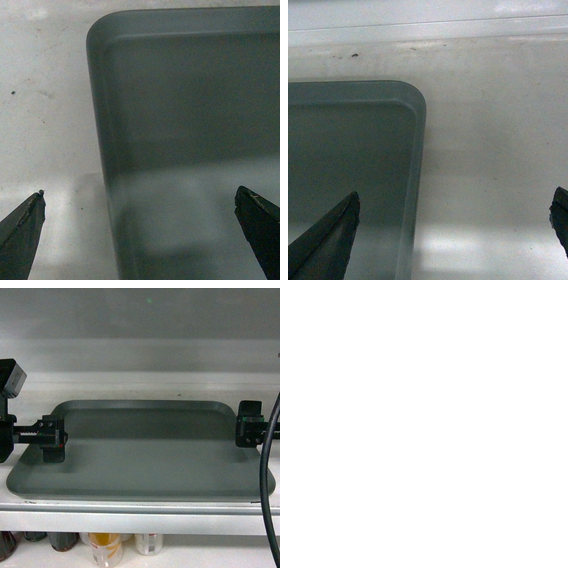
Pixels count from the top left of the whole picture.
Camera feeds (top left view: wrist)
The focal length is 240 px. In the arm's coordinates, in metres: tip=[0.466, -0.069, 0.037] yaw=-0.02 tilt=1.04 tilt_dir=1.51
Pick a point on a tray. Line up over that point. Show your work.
Tray: pixel (195, 105)
Where the gripper would land: (132, 207)
Offset right in the picture: about 0.045 m
Offset up in the picture: about 0.066 m
Picture right, in the arm's axes = (cos(yaw), sin(yaw)) = (cos(-0.02), sin(-0.02)) = (1.000, -0.020)
Picture up, in the arm's axes = (-sin(yaw), cos(yaw)) = (0.020, 1.000)
Move = offset right * picture right + offset up * picture up = 0.045 * (1.000, -0.020) + 0.066 * (0.020, 1.000) = (0.046, 0.065) m
Goal = tip + move = (0.466, -0.069) + (0.046, 0.065) = (0.512, -0.004) m
Distance to move = sqrt(0.046^2 + 0.065^2) = 0.080 m
Already lined up (within 0.02 m)? 0.080 >= 0.02, so no
